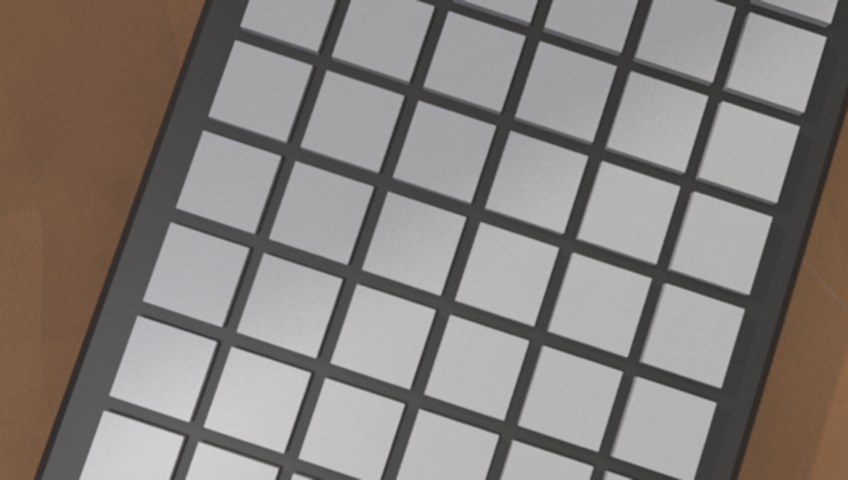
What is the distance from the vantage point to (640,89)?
9.36 inches

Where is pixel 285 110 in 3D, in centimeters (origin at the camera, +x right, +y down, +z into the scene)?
(-2.7, -2.5, 23.6)

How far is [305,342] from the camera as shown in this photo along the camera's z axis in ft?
0.758

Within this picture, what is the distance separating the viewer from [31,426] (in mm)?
245

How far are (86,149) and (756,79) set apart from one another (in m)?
0.137

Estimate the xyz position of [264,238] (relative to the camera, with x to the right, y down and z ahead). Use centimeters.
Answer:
(-3.1, 0.0, 23.6)

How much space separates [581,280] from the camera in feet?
0.767

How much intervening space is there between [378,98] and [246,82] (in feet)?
0.085

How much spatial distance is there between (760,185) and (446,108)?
0.209 feet

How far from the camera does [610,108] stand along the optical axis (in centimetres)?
24.0

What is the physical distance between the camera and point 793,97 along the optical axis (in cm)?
23.8

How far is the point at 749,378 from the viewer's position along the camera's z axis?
0.773 feet

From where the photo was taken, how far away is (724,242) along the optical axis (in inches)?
9.25

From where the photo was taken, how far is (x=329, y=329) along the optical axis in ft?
0.769

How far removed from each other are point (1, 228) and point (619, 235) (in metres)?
0.126

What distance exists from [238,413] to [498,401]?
5.0 cm

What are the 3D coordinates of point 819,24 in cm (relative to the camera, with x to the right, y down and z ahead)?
(8.0, -4.3, 24.2)

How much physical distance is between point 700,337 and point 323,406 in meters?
0.074
